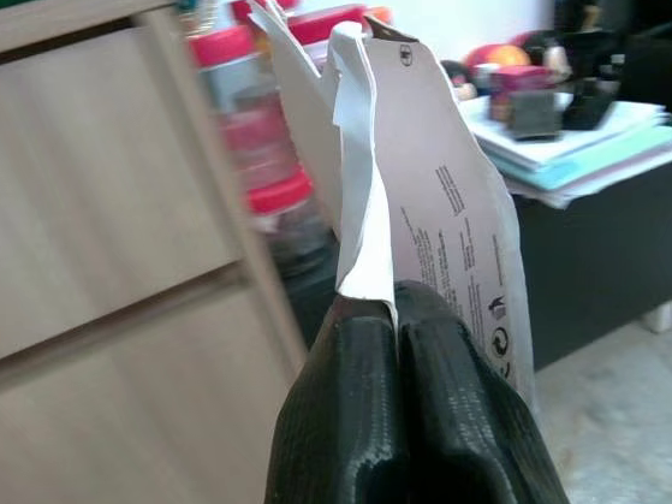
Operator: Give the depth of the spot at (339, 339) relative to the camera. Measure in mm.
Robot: approx. 67 mm
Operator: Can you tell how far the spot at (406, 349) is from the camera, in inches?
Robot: approx. 2.7 in
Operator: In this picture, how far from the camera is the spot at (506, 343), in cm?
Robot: approx. 10.9 cm
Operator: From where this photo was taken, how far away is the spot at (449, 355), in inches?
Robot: approx. 2.6 in
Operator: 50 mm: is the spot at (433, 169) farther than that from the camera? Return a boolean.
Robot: true
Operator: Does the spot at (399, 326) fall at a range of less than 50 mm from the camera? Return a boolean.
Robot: false
